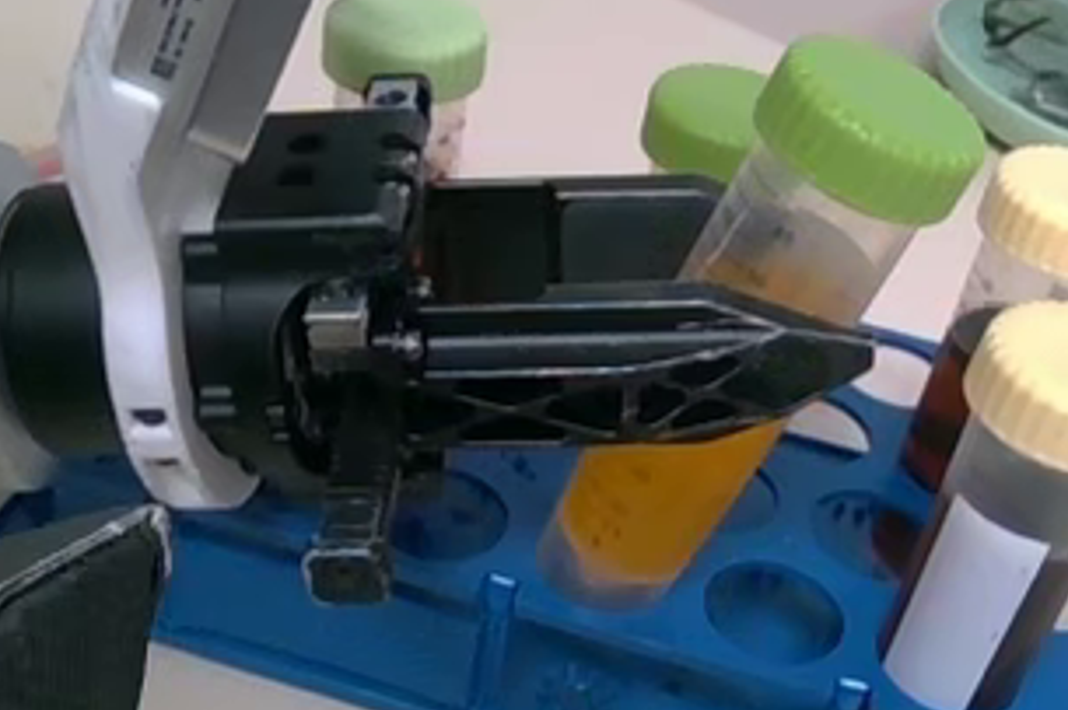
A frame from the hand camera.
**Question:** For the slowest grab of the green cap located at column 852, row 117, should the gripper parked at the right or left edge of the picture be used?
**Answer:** left

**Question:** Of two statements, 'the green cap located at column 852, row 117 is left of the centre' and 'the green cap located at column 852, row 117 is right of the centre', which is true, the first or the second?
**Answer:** the second

